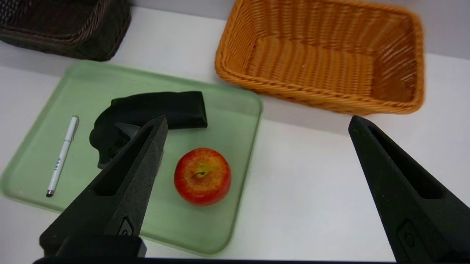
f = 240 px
(1) which way does the dark basket near (80, 32) need to move to get to the apple? left or right?
Solution: right
(2) For the orange basket near (325, 54) to end up at the apple, does it shift right or left?
Solution: left
(3) The apple narrower than 6.9 inches?
Solution: yes
